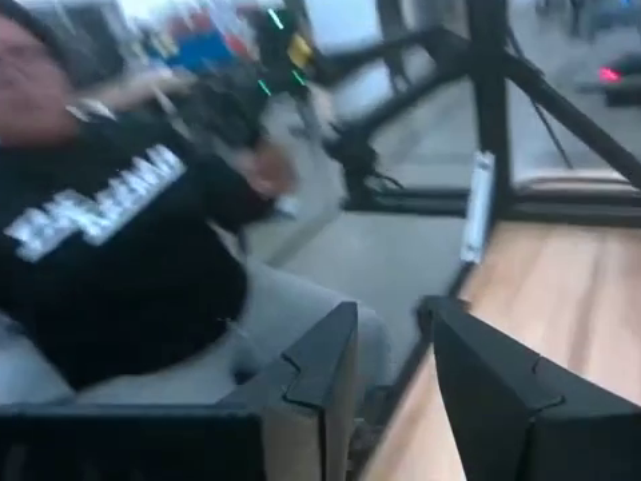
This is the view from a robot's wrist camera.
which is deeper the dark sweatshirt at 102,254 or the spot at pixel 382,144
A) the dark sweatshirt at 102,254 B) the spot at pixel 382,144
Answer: B
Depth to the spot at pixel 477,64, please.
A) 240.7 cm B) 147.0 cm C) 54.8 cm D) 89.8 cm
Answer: C
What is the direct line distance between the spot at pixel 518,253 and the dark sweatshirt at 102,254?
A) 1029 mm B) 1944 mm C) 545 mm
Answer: C
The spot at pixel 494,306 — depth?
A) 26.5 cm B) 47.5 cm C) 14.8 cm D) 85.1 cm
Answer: B
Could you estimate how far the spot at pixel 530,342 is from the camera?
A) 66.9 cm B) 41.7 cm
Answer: B
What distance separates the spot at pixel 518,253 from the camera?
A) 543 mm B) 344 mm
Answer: A
